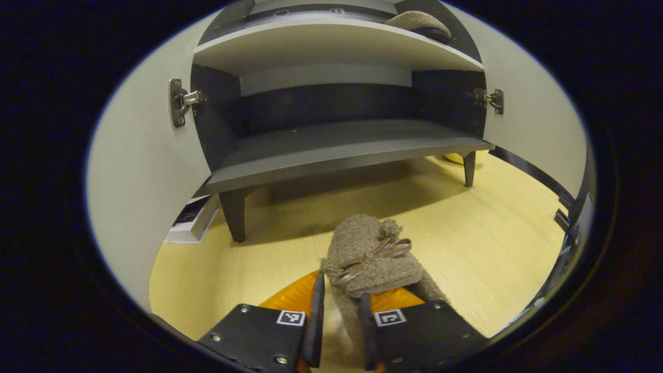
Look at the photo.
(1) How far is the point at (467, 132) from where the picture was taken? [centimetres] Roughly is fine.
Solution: About 25 cm from the camera.
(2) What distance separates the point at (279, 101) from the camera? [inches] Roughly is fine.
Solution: The point at (279, 101) sits about 12 in away.
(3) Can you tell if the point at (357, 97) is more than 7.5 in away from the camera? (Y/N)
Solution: Y
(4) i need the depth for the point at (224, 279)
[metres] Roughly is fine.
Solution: I'd say 0.14 m.
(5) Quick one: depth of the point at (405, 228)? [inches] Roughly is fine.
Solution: Roughly 8 in from the viewpoint.
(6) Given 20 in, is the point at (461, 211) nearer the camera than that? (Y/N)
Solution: Y
